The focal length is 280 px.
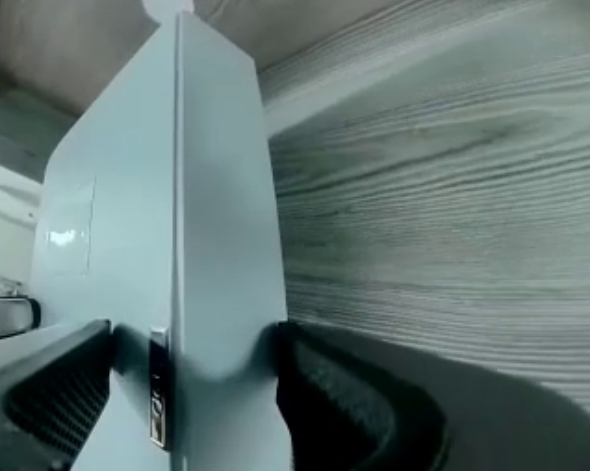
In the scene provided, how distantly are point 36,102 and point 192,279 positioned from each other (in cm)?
46.1

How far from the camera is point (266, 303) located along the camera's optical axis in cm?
11.2

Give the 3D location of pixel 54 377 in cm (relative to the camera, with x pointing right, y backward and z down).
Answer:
(-6.4, -5.9, 4.6)

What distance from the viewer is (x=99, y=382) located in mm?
88

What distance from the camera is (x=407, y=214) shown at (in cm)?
15.4

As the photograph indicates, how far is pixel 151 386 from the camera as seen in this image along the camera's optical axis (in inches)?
3.35

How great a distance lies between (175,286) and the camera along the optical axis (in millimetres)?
87

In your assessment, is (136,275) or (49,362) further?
(136,275)

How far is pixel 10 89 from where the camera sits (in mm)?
241

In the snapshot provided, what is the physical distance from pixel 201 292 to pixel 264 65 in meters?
0.247

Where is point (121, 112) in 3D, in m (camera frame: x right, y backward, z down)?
(-0.078, -0.105, -0.058)

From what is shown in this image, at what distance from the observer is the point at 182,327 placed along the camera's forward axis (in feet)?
0.278

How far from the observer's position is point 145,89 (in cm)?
10.0

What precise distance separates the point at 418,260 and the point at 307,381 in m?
0.082

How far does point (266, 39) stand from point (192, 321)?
0.247 metres

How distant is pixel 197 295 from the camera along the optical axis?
9.1 centimetres

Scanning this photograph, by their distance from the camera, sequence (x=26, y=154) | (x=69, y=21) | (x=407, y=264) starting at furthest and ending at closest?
(x=26, y=154)
(x=69, y=21)
(x=407, y=264)

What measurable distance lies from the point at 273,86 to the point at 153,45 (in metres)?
0.155

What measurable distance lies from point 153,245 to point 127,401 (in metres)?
0.066

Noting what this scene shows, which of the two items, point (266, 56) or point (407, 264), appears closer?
point (407, 264)

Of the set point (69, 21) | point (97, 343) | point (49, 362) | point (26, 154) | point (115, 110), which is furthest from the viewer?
point (26, 154)

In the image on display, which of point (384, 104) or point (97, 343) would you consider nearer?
point (97, 343)

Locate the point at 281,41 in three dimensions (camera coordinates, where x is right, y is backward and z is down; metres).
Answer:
(-0.001, -0.224, -0.173)
